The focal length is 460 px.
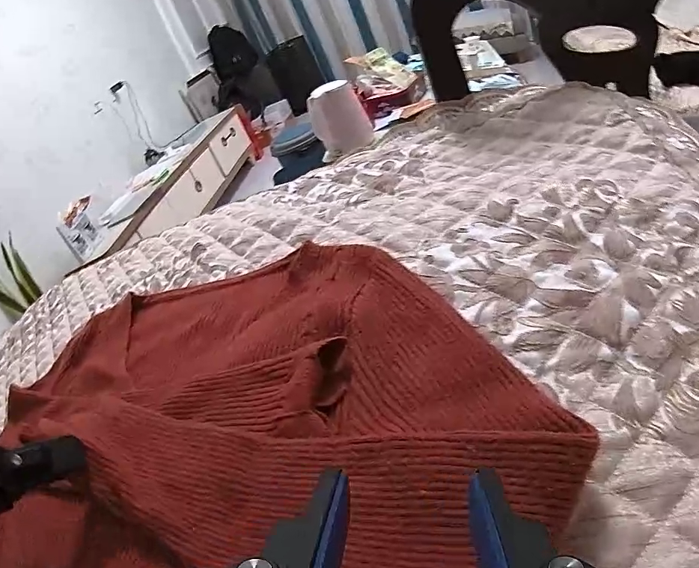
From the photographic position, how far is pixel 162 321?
0.351m

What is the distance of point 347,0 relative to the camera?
343.5cm

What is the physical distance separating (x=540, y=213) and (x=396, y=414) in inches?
6.68

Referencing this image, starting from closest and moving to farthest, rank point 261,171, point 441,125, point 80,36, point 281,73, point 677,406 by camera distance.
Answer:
point 677,406 → point 441,125 → point 80,36 → point 261,171 → point 281,73

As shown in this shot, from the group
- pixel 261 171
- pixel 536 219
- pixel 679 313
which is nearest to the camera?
pixel 679 313

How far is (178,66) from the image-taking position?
294.7cm

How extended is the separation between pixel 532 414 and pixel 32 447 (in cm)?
23.6

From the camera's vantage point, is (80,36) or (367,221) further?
(80,36)

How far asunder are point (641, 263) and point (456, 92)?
0.296m

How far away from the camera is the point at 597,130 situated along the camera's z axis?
324mm

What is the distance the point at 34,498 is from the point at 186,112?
316.8 centimetres

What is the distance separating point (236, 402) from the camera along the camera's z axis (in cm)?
23.6

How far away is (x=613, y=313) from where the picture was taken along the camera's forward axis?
0.195 metres

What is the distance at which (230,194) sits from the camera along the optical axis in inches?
106.84

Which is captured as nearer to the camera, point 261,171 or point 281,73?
point 261,171

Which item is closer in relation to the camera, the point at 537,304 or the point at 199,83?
the point at 537,304

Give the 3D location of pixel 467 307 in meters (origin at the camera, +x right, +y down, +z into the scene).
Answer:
(0.062, 0.012, 0.237)

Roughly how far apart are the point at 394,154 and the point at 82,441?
357 mm

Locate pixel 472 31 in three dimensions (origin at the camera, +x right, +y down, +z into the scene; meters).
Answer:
(0.812, -1.887, 2.909)

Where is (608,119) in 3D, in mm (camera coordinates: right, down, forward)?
(209, -149, 327)

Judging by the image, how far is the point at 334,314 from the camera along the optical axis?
0.251m

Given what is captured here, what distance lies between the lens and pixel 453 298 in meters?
0.245

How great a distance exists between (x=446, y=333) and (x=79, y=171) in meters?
2.323
